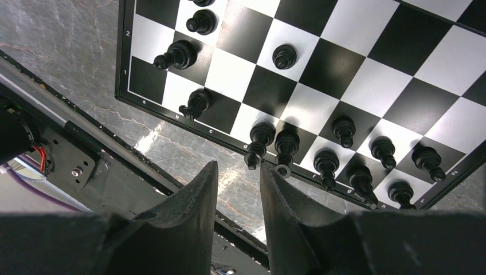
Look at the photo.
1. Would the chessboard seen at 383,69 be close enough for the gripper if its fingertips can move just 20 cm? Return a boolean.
true
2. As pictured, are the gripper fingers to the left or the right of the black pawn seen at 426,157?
left
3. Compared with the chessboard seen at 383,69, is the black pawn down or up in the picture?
down
